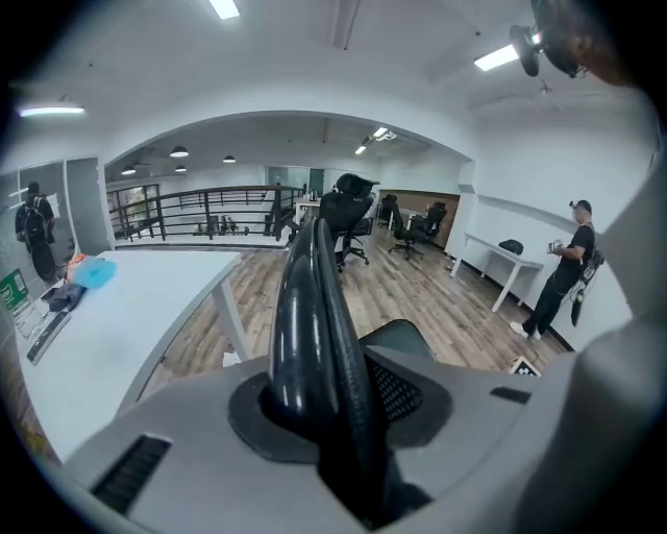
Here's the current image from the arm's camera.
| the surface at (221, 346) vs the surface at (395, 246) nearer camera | surface at (221, 346) |
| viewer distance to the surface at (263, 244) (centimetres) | 254 |
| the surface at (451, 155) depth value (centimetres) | 285 |
